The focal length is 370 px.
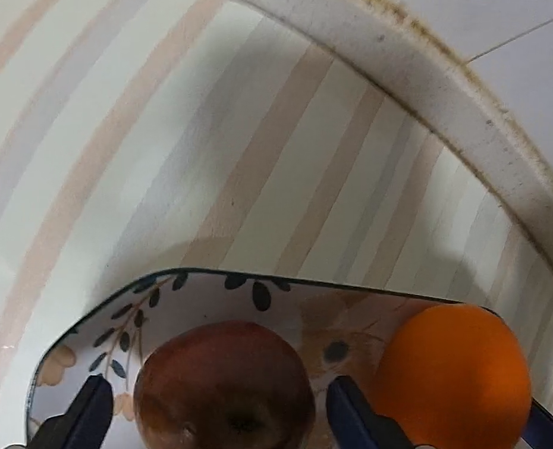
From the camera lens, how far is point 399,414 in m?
0.126

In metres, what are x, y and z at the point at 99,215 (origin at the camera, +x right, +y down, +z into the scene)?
(-0.075, -0.006, 0.143)

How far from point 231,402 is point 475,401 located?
91 mm

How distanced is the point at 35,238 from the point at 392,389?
6.53 inches

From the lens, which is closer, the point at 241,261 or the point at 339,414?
the point at 339,414

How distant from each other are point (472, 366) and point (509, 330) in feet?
0.100

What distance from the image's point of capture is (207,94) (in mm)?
162

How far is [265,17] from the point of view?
174 mm

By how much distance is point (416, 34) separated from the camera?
152mm

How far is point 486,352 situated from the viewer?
0.384 ft

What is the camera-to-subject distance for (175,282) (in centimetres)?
12.5

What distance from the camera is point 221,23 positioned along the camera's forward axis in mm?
167

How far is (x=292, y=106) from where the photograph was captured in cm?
17.4

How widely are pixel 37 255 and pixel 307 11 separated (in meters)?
0.174

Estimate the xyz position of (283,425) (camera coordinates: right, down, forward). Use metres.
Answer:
(0.004, 0.059, 0.096)

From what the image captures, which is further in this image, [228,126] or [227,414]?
[228,126]

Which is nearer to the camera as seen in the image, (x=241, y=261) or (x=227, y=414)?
(x=227, y=414)
